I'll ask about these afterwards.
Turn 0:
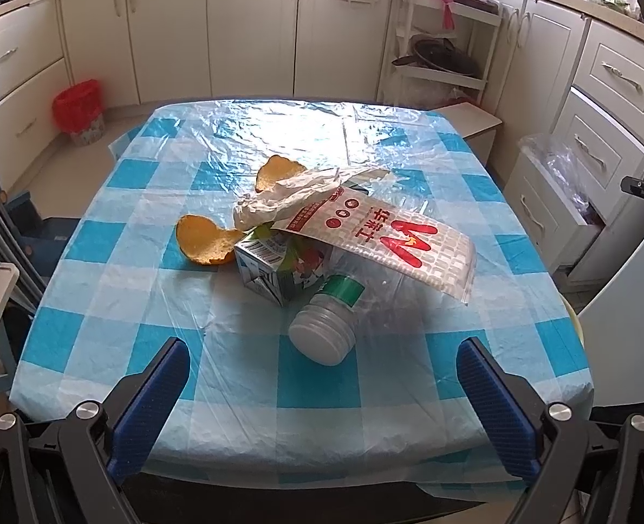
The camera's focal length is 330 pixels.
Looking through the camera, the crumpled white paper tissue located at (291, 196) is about 24.0 cm away.
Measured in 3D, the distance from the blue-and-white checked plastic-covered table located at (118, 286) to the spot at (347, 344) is 20.0 cm.
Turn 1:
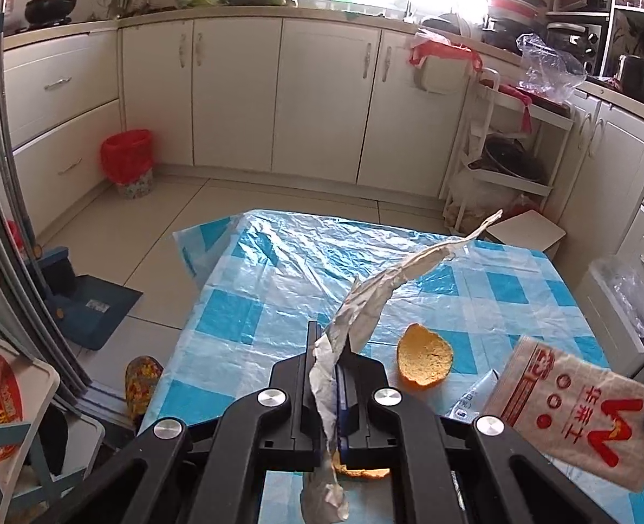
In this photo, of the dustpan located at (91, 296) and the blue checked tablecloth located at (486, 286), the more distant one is the dustpan.
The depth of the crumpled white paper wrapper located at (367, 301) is 11.3 cm.
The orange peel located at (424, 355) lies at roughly 29.4 cm from the camera.
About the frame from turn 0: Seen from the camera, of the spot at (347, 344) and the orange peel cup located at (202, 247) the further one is the orange peel cup located at (202, 247).
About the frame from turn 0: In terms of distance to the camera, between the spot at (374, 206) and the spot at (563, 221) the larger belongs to the spot at (563, 221).
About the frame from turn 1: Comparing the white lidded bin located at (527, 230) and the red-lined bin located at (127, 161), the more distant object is the red-lined bin.
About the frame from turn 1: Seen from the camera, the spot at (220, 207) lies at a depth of 128.5 cm.
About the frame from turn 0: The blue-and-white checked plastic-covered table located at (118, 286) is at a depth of 25.0 cm.
